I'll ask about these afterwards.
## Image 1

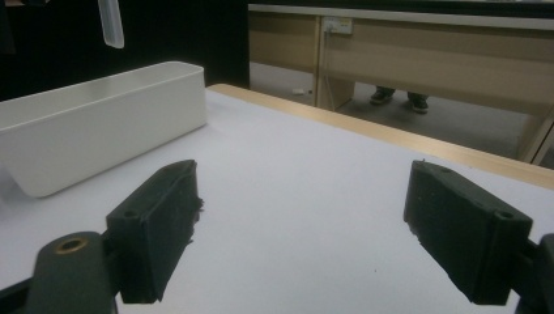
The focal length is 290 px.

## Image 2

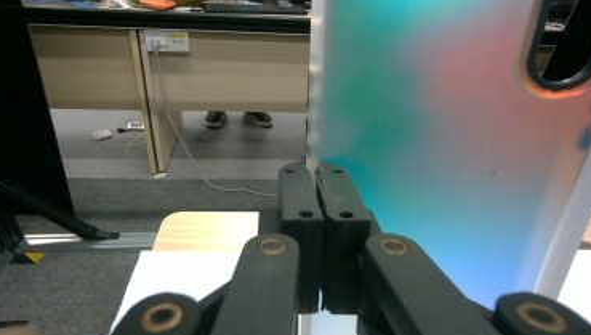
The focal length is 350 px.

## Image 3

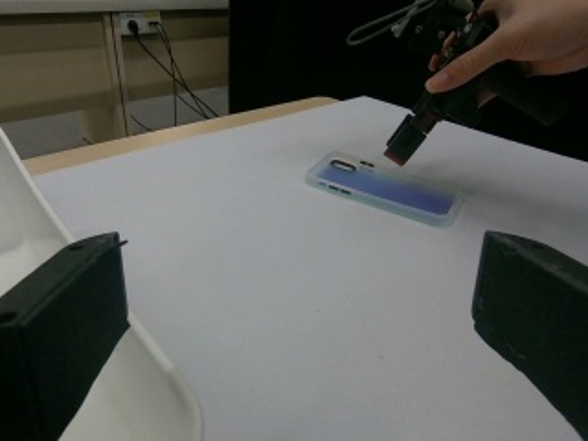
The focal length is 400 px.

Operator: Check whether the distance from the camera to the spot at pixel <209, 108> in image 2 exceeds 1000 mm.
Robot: yes
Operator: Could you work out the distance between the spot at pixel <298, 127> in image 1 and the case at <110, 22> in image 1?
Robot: Straight line: 294 mm.
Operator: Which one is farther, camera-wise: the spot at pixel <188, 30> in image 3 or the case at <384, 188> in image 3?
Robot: The spot at pixel <188, 30> in image 3 lies farther out.
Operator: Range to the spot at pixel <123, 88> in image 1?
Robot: The depth is 441 mm.
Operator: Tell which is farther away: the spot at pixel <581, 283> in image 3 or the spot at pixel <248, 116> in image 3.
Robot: The spot at pixel <248, 116> in image 3 is further.
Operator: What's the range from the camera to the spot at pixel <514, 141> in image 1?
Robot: It's about 1773 mm away.
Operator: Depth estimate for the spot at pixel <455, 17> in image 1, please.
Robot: I'd say 1333 mm.
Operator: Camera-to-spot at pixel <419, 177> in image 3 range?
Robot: 460 mm or so.
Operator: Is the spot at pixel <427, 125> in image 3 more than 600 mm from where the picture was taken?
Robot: no
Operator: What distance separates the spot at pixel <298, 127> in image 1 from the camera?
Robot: Approximately 471 mm.
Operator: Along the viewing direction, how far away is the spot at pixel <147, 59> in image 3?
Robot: That's 1692 mm.
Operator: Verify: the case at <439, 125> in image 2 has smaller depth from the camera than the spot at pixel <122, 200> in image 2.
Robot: yes
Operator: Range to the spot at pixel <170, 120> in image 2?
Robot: It's 1834 mm away.
